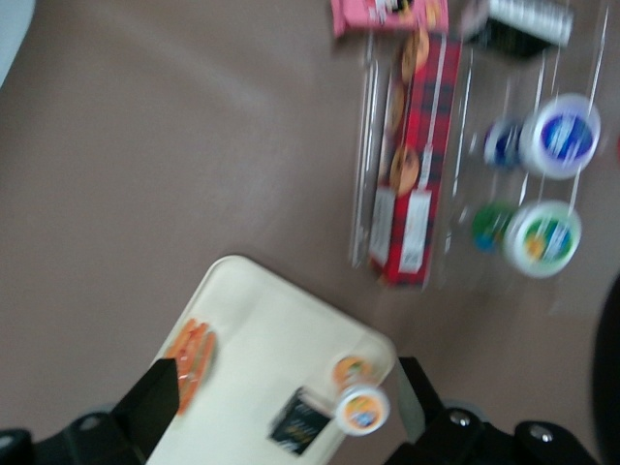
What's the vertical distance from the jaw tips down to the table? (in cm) 31.0 centimeters
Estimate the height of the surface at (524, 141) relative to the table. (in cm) 15.9 centimeters
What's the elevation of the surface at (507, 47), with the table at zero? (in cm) 11.5 centimeters
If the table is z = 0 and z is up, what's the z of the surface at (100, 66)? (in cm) 0.0 centimeters
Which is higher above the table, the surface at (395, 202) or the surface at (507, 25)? The surface at (507, 25)
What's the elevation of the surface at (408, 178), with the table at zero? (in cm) 11.1 centimeters
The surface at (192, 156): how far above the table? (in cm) 0.0 centimeters
